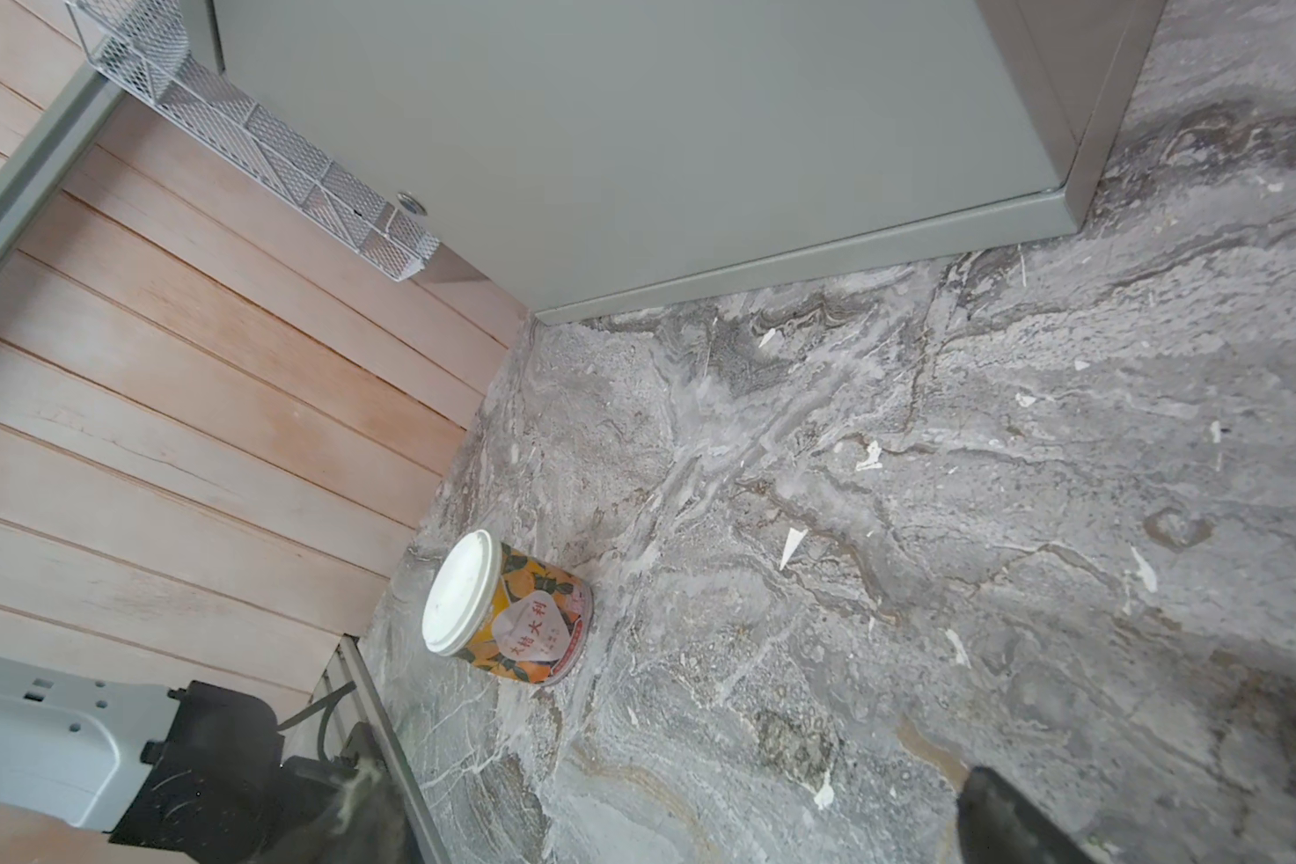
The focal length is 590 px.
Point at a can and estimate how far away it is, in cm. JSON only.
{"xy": [505, 618], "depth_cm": 31.2}
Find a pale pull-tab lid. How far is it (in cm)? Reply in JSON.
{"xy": [464, 584], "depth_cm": 31.8}
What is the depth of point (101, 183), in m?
0.568
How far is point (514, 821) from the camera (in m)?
0.318
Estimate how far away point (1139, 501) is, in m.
0.172
